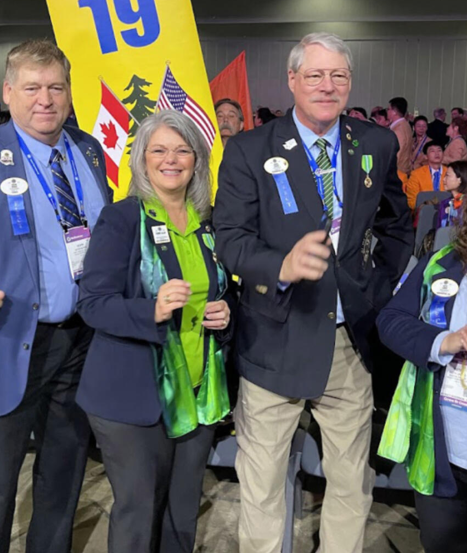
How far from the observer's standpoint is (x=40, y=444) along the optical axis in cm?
230

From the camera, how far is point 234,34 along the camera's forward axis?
1934cm

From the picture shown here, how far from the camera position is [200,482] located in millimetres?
2054

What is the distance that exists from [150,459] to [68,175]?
86cm

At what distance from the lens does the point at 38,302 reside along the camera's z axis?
195cm

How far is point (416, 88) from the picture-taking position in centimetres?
1978

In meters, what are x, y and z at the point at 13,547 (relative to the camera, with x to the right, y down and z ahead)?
(-0.81, 1.00, 2.64)

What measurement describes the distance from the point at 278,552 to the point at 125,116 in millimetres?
2027

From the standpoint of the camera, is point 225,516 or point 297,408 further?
point 225,516

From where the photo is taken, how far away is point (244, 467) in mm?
2173

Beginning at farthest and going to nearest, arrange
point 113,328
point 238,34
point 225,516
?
point 238,34, point 225,516, point 113,328

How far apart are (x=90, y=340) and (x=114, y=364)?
0.42m

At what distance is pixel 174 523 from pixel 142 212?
0.91 metres

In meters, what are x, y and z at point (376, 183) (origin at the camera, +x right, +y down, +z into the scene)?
(0.42, -0.27, 2.04)

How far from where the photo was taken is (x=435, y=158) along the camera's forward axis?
253 inches

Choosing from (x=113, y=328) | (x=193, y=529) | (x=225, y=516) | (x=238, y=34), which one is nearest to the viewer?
(x=113, y=328)

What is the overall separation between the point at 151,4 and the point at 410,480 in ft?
7.62

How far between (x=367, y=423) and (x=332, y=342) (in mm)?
358

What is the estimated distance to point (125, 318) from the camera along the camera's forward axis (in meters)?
1.74

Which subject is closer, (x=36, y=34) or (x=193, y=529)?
(x=193, y=529)

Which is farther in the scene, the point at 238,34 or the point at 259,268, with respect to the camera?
the point at 238,34

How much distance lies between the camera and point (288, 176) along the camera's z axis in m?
1.93

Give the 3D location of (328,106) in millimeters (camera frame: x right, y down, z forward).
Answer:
(262, -466, 1893)
